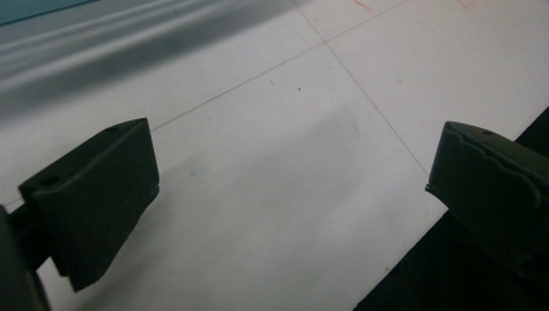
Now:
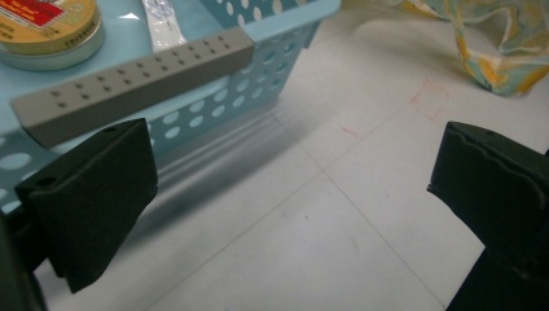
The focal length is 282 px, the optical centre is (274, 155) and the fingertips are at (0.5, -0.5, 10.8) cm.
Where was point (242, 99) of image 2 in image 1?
out of view
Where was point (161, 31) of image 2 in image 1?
out of view
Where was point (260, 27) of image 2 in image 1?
out of view
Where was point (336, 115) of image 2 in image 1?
out of view
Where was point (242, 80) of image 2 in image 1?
out of view
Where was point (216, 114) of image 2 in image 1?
out of view
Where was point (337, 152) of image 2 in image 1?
[344, 24]
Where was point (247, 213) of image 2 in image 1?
[227, 74]
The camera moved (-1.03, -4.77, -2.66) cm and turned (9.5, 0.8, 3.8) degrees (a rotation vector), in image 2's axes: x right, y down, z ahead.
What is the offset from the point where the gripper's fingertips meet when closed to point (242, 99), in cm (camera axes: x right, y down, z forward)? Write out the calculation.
Match in image 1: out of view, so can't triangulate
Depth by eye: about 17.2 cm
Right of the camera = (x - centre x) * depth / focal length = (242 - 274) * 17.2 / 282 = -2.0 cm
Down from the camera = (y - centre y) * depth / focal length = (99 - 155) * 17.2 / 282 = -3.4 cm
From the fingertips = (right, down, depth) - fingertips = (-2.0, -3.4, 17.2) - (0.5, -0.5, 10.8) = (-2.5, -2.9, 6.4) cm
If I closed now, would that point be between the fingertips? no
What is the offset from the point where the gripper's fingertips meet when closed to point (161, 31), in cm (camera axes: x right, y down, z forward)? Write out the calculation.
Match in image 1: out of view, so can't triangulate
Depth by eye: about 18.9 cm
Right of the camera: about -7.7 cm
Down from the camera: about -8.4 cm
From the fingertips = (right, down, depth) - fingertips = (-7.7, -8.4, 18.9) - (0.5, -0.5, 10.8) = (-8.2, -7.9, 8.1) cm
If I closed now, would that point be between the fingertips? no
